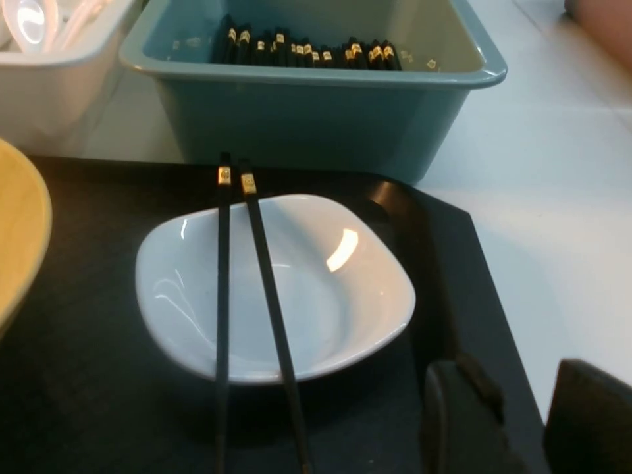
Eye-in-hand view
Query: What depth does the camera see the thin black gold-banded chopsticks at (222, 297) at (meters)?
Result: ~0.303 m
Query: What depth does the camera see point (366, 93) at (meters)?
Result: ~0.364 m
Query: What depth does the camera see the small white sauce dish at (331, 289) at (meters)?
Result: ~0.325 m
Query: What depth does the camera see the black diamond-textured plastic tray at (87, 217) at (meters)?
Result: ~0.376 m
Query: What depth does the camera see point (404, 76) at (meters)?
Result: ~0.357 m
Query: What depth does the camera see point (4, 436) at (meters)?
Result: ~0.254 m
